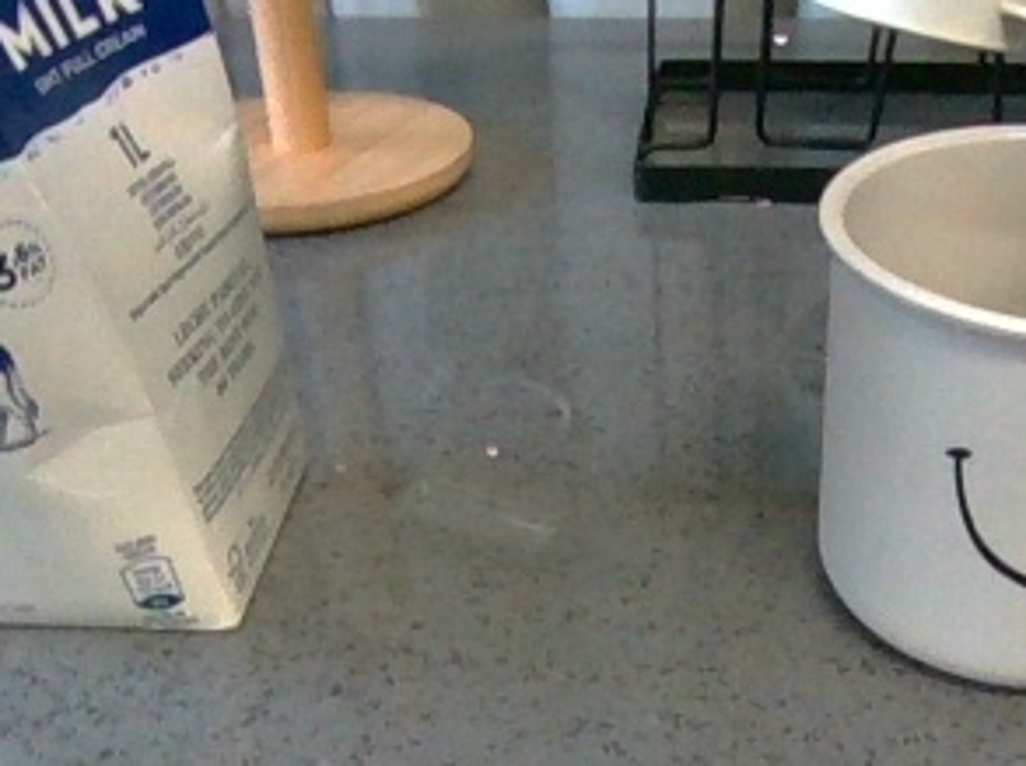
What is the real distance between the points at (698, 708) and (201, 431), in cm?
11.6
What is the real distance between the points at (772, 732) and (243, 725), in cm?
10.6
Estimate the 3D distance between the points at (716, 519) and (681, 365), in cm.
7.9
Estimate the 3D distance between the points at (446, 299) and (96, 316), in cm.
19.2
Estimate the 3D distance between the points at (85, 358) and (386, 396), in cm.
13.7
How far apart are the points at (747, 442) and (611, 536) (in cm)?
5.2
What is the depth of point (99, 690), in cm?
28.4
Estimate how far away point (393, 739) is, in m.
0.272
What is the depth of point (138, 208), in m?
0.272
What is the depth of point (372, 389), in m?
0.394
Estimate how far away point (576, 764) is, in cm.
26.6
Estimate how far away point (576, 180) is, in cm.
54.7
